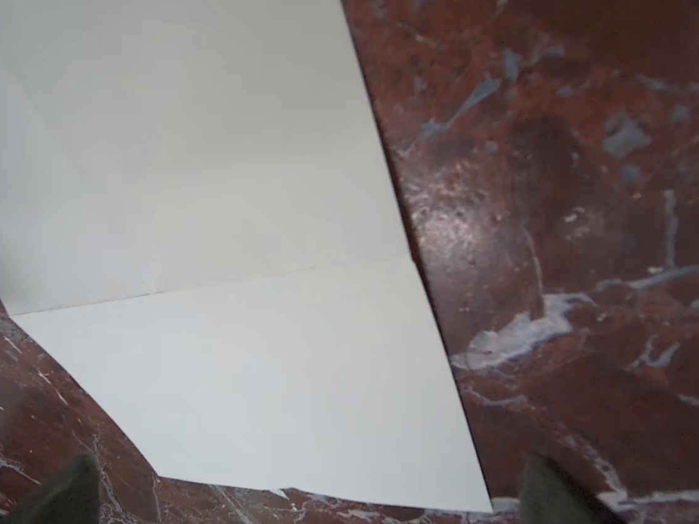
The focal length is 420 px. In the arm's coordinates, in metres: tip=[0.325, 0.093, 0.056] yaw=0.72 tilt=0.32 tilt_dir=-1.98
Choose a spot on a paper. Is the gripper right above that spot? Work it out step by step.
Paper: at (78, 33)
Going straight down, the gripper lands at: (358, 305)
Gap right in the picture ≈ -0.082 m
Gap up in the picture ≈ 0.073 m
Picture right, in the arm's axes = (cos(yaw), sin(yaw)) = (cos(0.72), sin(0.72)) = (0.752, 0.659)
Picture up, in the arm's axes = (-sin(yaw), cos(yaw)) = (-0.659, 0.752)
Move = gap right · picture right + gap up · picture up = -0.082 · (0.752, 0.659) + 0.073 · (-0.659, 0.752) = (-0.110, 0.001) m
New position = tip + move = (0.325, 0.093) + (-0.110, 0.001) = (0.215, 0.094) m
Length of the move = √((-0.110)² + 0.001²) = 0.110 m
Lined up (within 0.02 m)? 0.110 ≥ 0.02, so no
